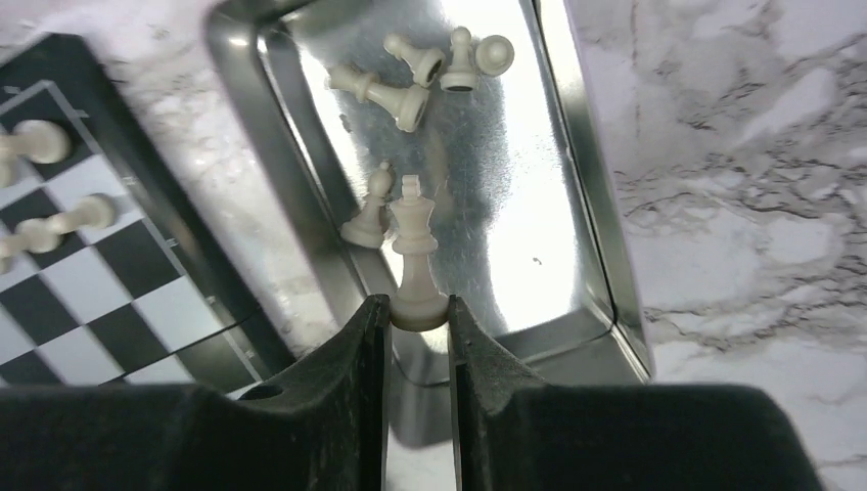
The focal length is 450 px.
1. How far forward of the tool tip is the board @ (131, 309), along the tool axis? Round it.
approx. 3 cm
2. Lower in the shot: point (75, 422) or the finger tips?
point (75, 422)
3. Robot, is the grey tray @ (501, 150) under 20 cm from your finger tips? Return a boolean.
true
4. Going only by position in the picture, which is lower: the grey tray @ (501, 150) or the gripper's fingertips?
the gripper's fingertips
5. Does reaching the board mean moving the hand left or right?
left
